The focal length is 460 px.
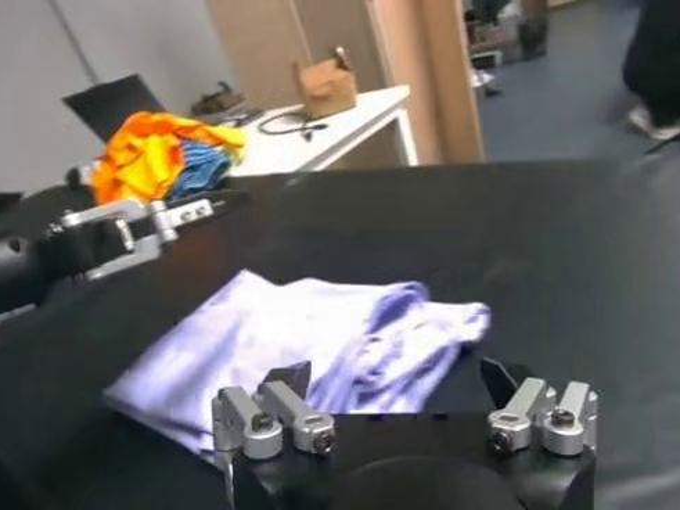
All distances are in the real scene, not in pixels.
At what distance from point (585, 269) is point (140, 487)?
391 mm

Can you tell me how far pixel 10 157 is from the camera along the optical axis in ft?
10.111

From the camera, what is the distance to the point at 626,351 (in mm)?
292

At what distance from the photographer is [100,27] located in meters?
3.363

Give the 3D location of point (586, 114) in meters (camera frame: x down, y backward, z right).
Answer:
(-0.898, -2.799, 1.575)

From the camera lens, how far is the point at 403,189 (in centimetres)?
63.1

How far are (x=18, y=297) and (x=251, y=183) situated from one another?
610 mm

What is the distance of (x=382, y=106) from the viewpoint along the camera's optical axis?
1269 millimetres

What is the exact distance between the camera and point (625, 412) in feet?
0.845

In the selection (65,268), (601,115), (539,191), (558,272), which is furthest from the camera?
(601,115)

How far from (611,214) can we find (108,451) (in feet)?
1.640

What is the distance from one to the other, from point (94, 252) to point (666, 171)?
1.732 ft

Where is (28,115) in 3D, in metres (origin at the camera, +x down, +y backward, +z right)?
(-0.903, -3.126, -2.017)

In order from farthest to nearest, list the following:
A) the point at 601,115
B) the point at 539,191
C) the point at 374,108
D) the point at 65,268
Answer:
1. the point at 601,115
2. the point at 374,108
3. the point at 539,191
4. the point at 65,268

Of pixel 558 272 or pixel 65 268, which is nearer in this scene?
pixel 65 268

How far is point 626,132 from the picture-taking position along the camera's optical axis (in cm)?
238.1

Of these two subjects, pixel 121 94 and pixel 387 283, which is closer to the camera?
pixel 387 283

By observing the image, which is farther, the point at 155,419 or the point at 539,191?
the point at 539,191

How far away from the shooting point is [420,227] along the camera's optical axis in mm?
526

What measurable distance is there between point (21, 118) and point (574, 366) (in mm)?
3692

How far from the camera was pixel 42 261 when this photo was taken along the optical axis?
303mm

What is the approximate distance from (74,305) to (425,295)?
20.67 inches

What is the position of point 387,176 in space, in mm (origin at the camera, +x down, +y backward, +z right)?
(-118, -692, 73)
